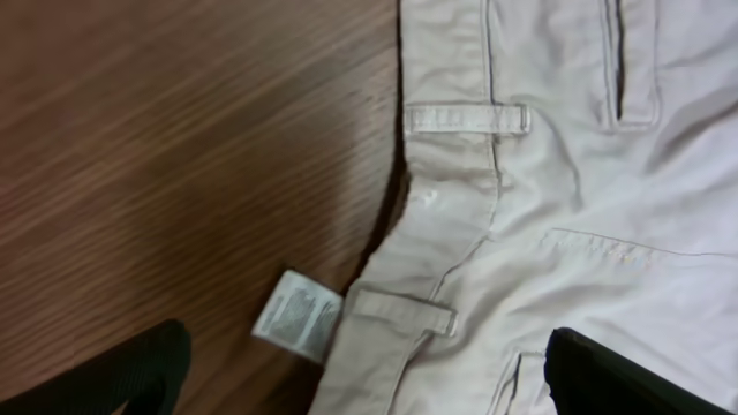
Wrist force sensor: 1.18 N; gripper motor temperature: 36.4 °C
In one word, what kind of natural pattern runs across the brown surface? Woodgrain
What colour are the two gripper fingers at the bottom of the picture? The gripper fingers are black.
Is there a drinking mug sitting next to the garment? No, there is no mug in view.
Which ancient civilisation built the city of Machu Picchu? Machu Picchu was built by the Inca civilisation in the 15th century.
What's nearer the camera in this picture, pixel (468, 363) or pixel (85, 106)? Pixel (85, 106).
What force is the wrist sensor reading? The wrist force sensor reads 1.18 N.
